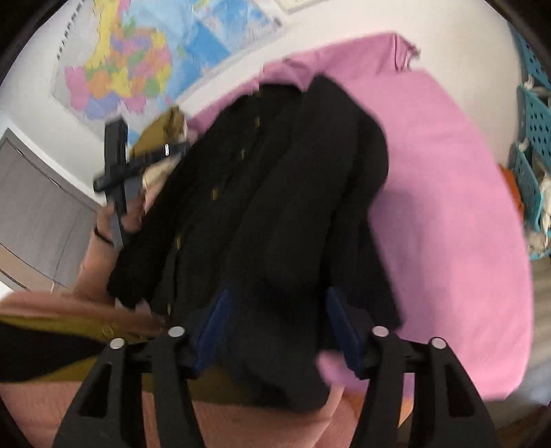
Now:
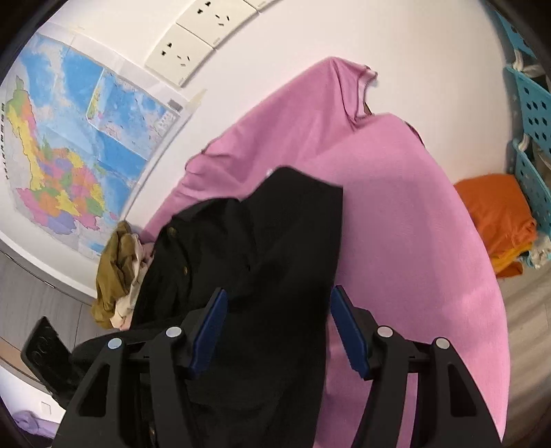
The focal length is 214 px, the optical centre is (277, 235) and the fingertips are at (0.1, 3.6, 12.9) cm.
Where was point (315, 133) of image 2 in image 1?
[370, 70]
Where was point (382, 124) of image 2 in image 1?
[418, 72]
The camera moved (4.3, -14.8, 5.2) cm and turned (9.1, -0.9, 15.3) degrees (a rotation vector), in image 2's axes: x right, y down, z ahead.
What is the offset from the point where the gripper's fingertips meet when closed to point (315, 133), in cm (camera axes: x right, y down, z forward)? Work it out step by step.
Same point in image 1: (370, 70)
Lens distortion: too large to triangulate
Estimated depth ≈ 30.1 cm
Right of the camera ≈ 6.0 cm
Down from the camera ≈ -15.7 cm
From the fingertips = (right, down, depth) - fingertips = (6.0, -15.7, 30.1) - (0.1, 3.6, 12.9) = (5.9, -19.3, 17.2) cm
Is that point where the fingertips would close? no
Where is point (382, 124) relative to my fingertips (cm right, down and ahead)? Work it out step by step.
Same point in image 1: (418, 72)
Lens distortion: too large to triangulate
Estimated depth ≈ 19.1 cm
Right of the camera ≈ 11.5 cm
Down from the camera ≈ -12.1 cm
From the fingertips = (right, down, depth) - fingertips = (11.5, -12.1, 19.1) - (0.1, 3.6, 12.9) = (11.4, -15.7, 6.2) cm
Is that point where the fingertips would close? no
